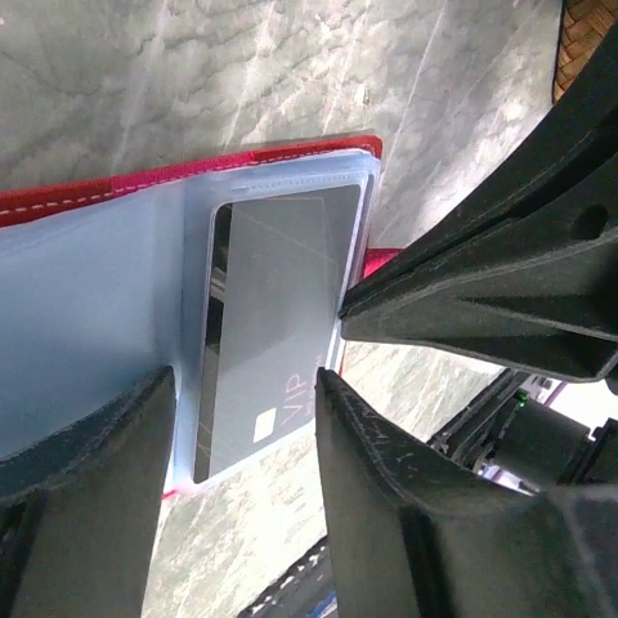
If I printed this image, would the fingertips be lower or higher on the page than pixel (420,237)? lower
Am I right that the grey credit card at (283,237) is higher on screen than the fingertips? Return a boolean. true
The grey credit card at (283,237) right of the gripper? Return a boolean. true
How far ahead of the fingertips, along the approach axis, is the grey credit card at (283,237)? about 0.027 meters
